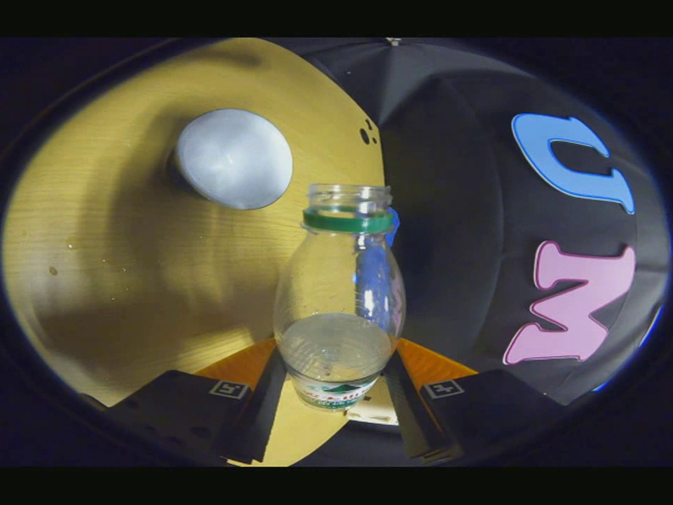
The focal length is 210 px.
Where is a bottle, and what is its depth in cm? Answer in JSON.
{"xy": [341, 292], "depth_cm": 8.7}
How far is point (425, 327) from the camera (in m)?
0.45
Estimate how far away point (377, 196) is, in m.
0.08
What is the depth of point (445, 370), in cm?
8.7
